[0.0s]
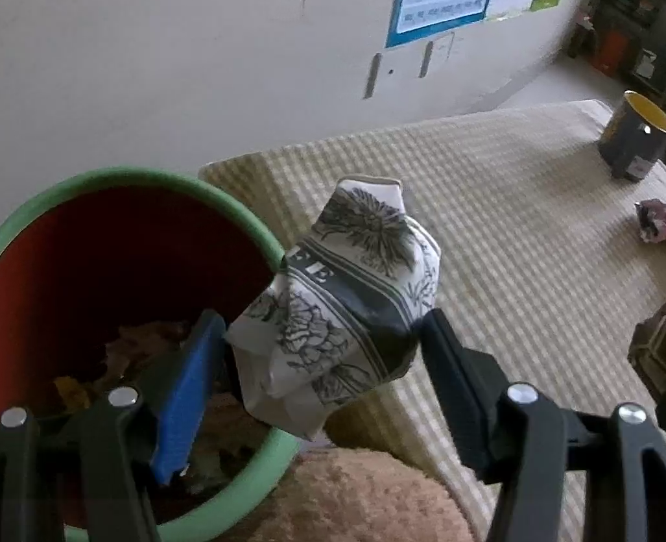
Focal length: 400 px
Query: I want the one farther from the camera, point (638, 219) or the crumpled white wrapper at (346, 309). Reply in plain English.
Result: Point (638, 219) lies farther out.
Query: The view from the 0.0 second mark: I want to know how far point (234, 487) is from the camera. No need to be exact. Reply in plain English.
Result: Roughly 15 centimetres.
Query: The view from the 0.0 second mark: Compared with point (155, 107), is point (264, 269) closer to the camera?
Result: yes
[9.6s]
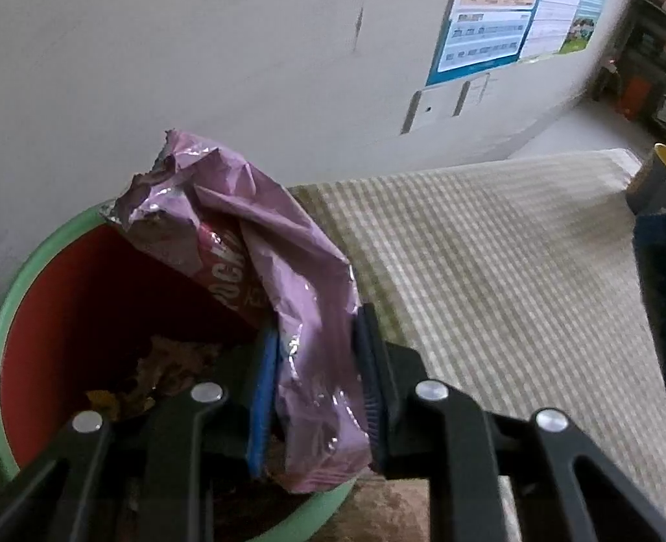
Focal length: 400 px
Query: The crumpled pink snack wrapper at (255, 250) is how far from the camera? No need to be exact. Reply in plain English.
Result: Approximately 13 centimetres.
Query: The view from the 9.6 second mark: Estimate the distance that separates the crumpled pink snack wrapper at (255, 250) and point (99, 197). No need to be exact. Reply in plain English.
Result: They're about 31 centimetres apart.
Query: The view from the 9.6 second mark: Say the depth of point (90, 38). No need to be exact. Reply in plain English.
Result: Point (90, 38) sits about 23 centimetres away.
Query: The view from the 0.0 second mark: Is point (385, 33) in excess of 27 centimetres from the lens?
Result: yes
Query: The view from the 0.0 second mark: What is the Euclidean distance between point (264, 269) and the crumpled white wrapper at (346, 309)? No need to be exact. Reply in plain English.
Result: Best guess: 14 centimetres.
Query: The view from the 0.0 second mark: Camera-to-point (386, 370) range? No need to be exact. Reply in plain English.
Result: That's 11 centimetres.
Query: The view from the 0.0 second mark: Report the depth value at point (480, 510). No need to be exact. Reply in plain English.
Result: About 18 centimetres.
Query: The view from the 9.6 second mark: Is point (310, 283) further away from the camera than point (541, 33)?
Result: no
